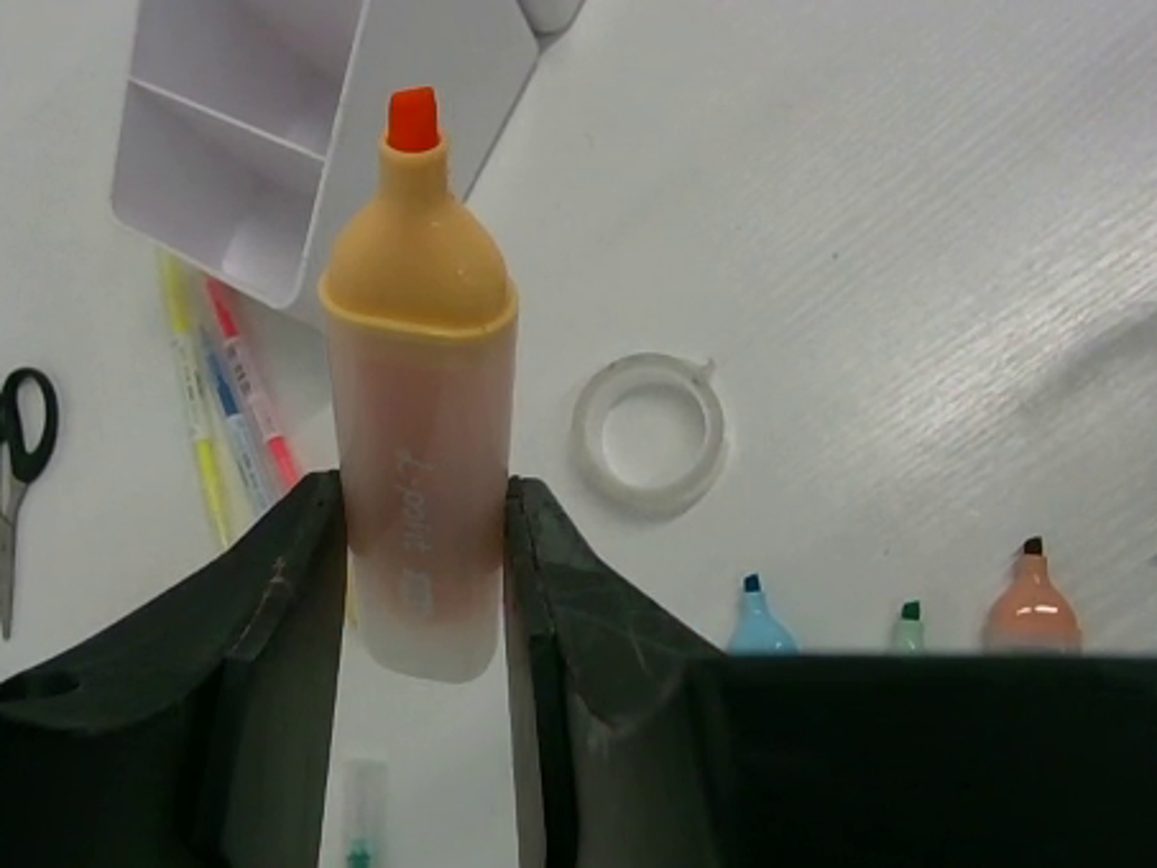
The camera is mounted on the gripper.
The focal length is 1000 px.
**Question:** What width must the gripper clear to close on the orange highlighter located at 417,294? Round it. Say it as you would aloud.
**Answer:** Two centimetres.

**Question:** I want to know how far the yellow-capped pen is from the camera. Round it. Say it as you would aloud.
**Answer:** Forty centimetres.

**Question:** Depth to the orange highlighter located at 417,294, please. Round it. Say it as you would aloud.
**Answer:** Eleven centimetres.

